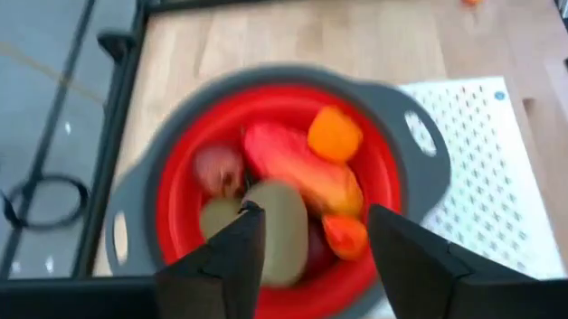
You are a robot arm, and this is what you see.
1. Please compare the spot at <429, 189> and the spot at <235, 278> and say which is nearer to the camera.
The spot at <235, 278>.
2. distance from the spot at <203, 133> to the spot at <235, 278>?
7.6 inches.
3. If you measured from the camera, would the spot at <256, 220> or the spot at <345, 286> be closer?
The spot at <256, 220>.
